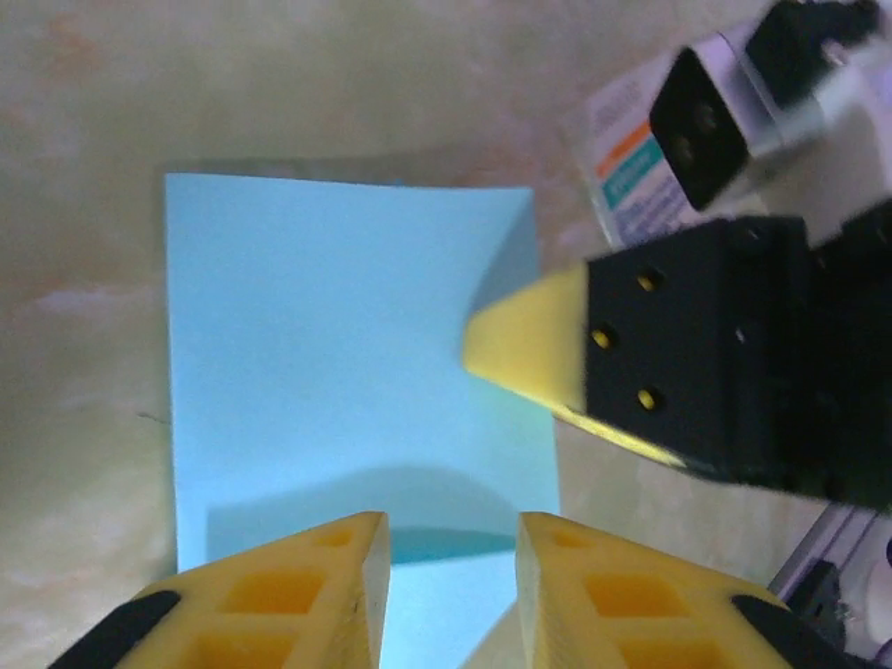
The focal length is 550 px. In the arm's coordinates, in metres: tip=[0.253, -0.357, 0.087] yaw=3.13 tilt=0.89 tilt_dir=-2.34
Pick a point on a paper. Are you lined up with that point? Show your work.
Paper: pixel (324, 298)
Spot straight below the gripper: (302, 462)
Offset right in the picture ≈ 0.004 m
Offset up in the picture ≈ 0.043 m
Picture right, in the arm's axes = (cos(yaw), sin(yaw)) = (cos(3.13), sin(3.13)) = (-1.000, 0.012)
Picture up, in the arm's axes = (-sin(yaw), cos(yaw)) = (-0.012, -1.000)
Move = offset right · picture right + offset up · picture up = 0.004 · (-1.000, 0.012) + 0.043 · (-0.012, -1.000) = (-0.005, -0.043) m
Target = tip + move = (0.253, -0.357) + (-0.005, -0.043) = (0.248, -0.400) m
Distance to move = √((-0.005)² + (-0.043)²) = 0.043 m
Lined up (within 0.02 m)? 0.043 ≥ 0.02, so no
